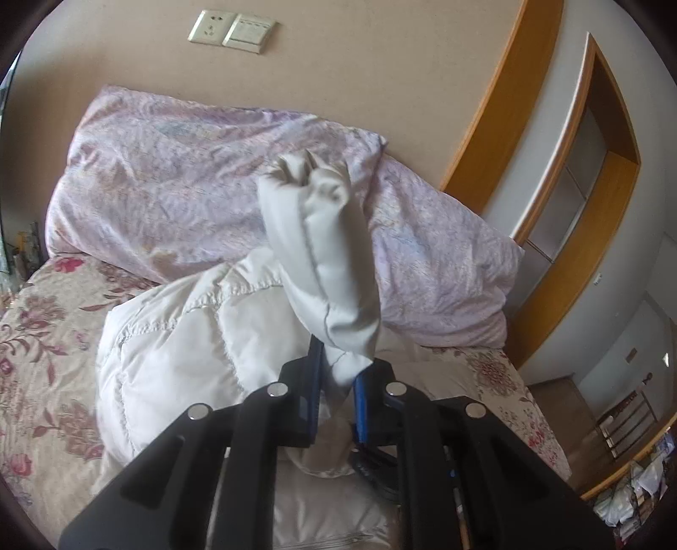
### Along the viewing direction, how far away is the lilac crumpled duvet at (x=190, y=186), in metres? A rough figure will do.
approximately 0.36m

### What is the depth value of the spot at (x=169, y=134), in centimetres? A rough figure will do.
approximately 32cm

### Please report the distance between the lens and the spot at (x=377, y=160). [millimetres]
approximately 474mm

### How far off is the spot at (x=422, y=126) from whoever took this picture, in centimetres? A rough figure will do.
approximately 50cm

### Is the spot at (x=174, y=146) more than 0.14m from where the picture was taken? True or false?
true

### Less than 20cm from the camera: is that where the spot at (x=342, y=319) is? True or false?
true

